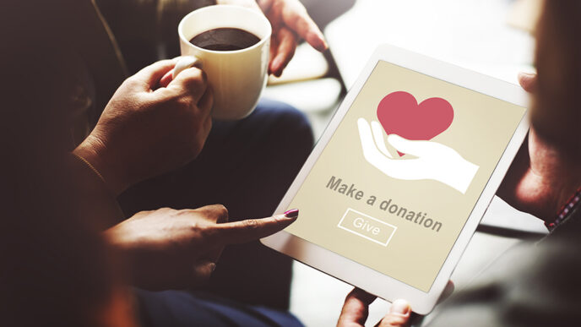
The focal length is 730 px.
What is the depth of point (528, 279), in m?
0.610
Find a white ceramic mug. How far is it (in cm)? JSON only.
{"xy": [228, 65], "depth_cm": 63.8}
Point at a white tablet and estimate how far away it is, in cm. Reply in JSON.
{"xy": [404, 175], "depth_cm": 65.1}
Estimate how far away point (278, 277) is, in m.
0.669
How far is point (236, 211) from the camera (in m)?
0.674
